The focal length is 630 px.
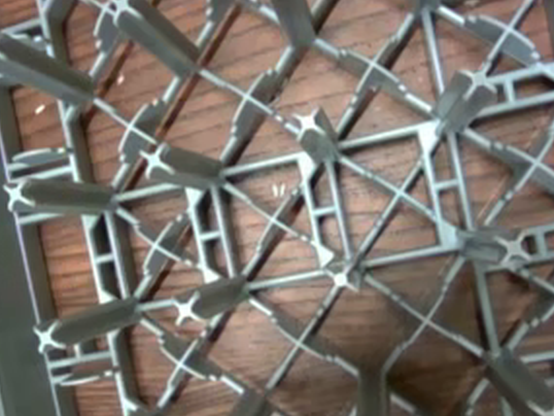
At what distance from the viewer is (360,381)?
26.3cm

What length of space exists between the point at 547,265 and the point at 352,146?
0.096 metres

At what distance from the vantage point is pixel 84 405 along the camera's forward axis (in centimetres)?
30.2

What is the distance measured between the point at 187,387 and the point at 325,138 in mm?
139

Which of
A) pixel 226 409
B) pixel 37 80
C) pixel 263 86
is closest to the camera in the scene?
pixel 37 80

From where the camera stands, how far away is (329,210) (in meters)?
0.278

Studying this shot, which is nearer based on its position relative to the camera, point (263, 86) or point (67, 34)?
point (263, 86)

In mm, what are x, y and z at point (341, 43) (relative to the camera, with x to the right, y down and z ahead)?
(28, -73, 293)

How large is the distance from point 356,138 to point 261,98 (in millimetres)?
45

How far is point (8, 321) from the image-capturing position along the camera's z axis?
27.2 centimetres

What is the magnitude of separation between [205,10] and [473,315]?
0.184m

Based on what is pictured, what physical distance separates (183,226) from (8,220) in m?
0.083

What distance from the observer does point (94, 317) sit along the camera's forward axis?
0.800ft

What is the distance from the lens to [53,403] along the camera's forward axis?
11.39 inches

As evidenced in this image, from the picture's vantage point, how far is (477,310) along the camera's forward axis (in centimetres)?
27.5

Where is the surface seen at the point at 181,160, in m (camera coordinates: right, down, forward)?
(-0.034, -0.017, 0.224)

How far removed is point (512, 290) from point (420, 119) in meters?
0.084

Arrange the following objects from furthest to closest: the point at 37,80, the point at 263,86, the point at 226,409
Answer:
the point at 226,409, the point at 263,86, the point at 37,80

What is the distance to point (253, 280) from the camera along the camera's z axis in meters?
0.288

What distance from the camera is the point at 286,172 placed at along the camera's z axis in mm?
289

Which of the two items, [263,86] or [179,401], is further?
[179,401]

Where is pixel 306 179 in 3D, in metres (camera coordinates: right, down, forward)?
(0.012, -0.012, 0.280)

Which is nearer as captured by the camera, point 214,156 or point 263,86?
point 263,86
